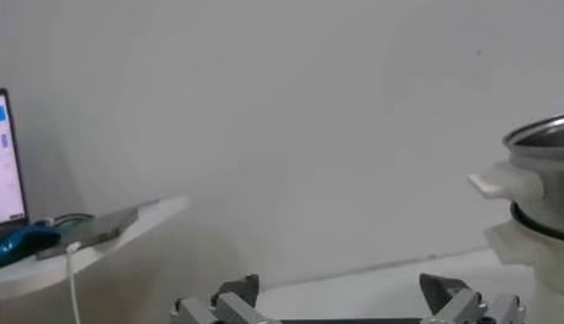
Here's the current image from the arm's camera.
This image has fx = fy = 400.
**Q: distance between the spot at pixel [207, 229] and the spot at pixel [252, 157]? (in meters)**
Around 0.169 m

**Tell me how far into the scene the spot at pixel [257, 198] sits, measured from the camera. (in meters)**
Around 0.747 m

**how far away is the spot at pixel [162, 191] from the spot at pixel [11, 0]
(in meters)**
Around 0.453 m

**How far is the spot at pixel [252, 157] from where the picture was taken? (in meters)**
Around 0.739 m

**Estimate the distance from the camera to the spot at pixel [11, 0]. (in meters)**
Around 0.820 m

